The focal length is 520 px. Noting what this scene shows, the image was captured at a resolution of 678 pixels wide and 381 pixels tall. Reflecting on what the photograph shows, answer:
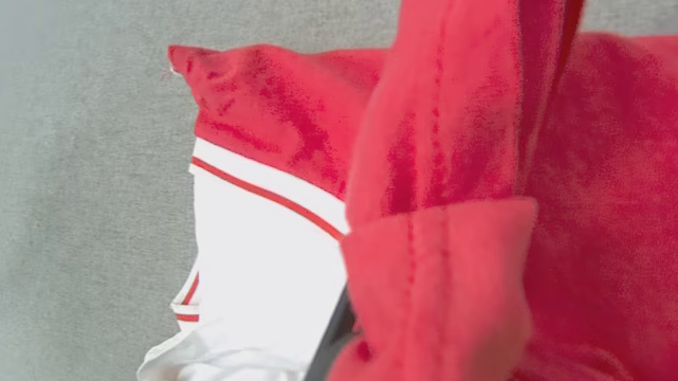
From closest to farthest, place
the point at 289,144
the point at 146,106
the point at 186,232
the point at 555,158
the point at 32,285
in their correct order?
the point at 555,158 < the point at 289,144 < the point at 186,232 < the point at 146,106 < the point at 32,285

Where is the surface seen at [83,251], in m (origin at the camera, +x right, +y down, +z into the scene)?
(-0.162, 0.039, 0.344)

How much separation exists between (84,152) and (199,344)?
0.20m

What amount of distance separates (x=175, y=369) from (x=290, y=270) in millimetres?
72

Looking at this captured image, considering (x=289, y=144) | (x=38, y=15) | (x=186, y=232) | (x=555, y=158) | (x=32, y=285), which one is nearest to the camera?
(x=555, y=158)

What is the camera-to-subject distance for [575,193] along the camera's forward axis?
104 mm

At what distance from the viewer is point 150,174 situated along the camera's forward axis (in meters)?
0.31

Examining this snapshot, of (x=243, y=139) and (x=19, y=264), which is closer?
(x=243, y=139)

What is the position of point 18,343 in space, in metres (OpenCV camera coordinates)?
(-0.234, 0.112, 0.391)

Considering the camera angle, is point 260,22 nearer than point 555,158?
No

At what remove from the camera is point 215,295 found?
23.1cm

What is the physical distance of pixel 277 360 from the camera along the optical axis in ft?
0.67

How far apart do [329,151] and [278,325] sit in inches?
2.84

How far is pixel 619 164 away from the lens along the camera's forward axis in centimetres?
10.4

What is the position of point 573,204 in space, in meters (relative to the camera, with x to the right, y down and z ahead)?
(0.049, 0.003, 0.103)

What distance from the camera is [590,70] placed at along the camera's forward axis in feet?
0.37

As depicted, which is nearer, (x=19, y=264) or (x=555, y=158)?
(x=555, y=158)

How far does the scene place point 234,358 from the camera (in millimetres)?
217

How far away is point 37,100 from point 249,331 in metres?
0.33

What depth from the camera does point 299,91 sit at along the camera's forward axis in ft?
0.70

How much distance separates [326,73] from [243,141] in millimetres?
46

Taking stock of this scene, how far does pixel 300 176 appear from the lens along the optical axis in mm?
209

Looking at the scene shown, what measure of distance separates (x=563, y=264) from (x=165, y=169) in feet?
0.82
